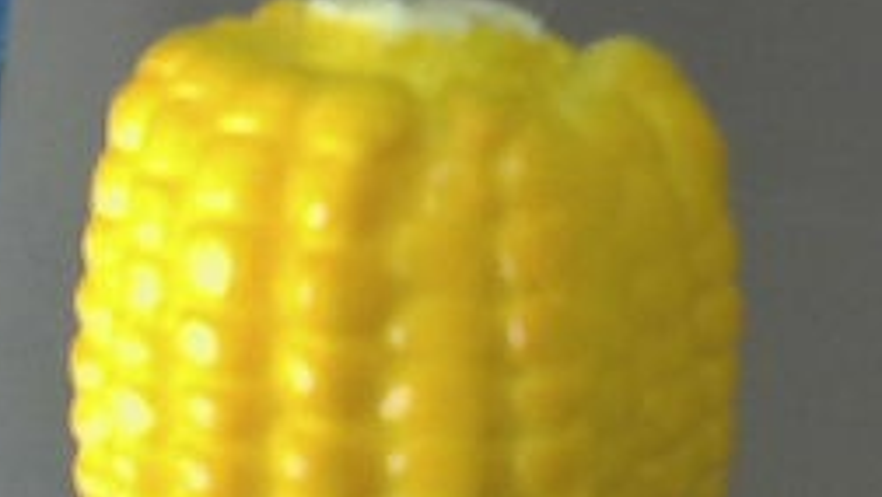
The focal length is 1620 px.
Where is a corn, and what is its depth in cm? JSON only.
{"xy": [407, 351], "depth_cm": 10.9}
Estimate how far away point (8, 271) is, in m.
0.247
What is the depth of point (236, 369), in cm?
11.2
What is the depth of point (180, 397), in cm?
11.4
